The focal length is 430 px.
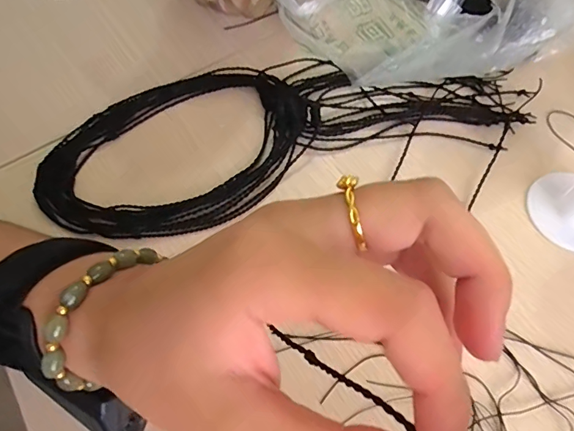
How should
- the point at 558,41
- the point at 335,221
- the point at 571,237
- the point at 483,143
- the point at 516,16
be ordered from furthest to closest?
the point at 558,41 → the point at 483,143 → the point at 571,237 → the point at 516,16 → the point at 335,221

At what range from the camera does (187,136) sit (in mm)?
325

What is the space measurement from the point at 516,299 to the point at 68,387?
0.781 ft

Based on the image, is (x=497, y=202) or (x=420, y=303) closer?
(x=420, y=303)

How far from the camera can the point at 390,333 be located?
10.2 cm

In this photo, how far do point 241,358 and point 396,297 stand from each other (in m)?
0.047

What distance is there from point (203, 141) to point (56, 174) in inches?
4.04

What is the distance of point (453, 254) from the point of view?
4.63 inches

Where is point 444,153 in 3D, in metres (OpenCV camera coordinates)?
(0.111, -0.043, 0.303)

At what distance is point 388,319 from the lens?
102 millimetres

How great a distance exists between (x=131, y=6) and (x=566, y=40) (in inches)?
14.71

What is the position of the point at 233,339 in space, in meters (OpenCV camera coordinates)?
(-0.015, 0.033, 0.116)

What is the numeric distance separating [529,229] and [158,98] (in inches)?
10.92

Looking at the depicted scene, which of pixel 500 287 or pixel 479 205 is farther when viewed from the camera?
pixel 479 205

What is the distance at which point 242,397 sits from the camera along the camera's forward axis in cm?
11.7

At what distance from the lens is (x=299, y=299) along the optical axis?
4.29 inches

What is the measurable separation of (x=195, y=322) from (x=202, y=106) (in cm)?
24.2

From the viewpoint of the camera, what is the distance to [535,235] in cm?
27.3

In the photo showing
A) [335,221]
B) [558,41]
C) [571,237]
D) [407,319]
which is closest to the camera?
[407,319]

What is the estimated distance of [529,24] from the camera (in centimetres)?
25.0

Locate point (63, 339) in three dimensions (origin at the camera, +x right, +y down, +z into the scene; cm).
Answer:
(-7.9, 4.4, 15.2)

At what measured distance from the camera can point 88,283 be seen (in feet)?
0.522

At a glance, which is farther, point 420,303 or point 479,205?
point 479,205
